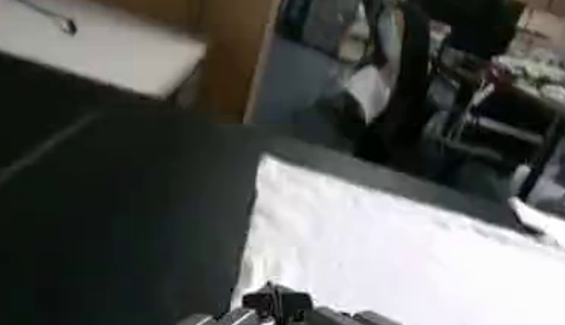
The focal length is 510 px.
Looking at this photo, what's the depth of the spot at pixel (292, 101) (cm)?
394.3
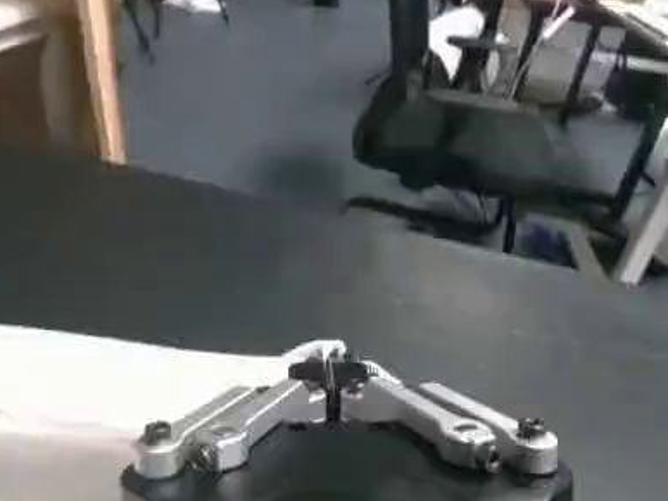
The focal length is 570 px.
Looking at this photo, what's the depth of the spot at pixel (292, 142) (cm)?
260.5
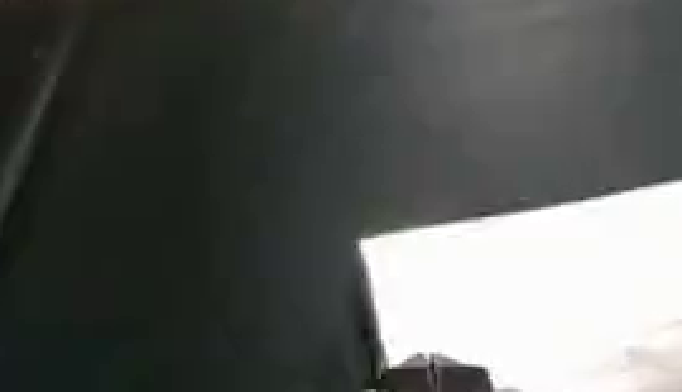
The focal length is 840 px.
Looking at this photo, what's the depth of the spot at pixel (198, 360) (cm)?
33.1
